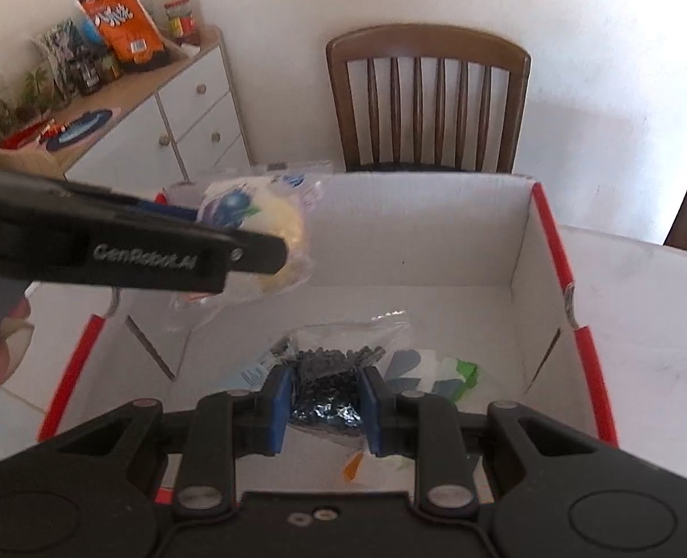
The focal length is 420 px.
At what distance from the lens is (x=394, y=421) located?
96mm

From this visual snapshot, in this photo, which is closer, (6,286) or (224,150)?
(6,286)

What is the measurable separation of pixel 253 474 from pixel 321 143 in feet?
3.247

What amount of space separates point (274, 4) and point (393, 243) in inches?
32.72

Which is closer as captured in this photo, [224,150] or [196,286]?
[196,286]

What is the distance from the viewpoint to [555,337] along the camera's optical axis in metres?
0.224

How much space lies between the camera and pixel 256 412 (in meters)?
0.098

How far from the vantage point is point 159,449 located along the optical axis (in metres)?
0.079

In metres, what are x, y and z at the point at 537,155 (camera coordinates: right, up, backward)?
(0.498, 0.314, -0.976)

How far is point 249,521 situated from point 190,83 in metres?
0.973

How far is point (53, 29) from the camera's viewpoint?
0.709 metres

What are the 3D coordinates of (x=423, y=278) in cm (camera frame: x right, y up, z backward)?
(6.6, 0.0, -34.3)

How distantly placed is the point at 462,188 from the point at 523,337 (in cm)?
11.7

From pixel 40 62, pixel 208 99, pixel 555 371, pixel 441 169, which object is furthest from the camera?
pixel 441 169

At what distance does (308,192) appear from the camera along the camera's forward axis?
0.229m

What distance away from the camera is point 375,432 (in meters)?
0.098

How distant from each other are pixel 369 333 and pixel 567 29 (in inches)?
36.71

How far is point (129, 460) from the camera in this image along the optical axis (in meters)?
0.062

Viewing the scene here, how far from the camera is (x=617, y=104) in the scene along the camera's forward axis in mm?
802

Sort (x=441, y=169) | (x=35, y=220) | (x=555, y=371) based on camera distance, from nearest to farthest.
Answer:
1. (x=35, y=220)
2. (x=555, y=371)
3. (x=441, y=169)

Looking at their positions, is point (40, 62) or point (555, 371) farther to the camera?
point (40, 62)

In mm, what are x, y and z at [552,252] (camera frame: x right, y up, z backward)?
(123, 16, -229)

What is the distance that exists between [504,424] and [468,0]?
37.01 inches
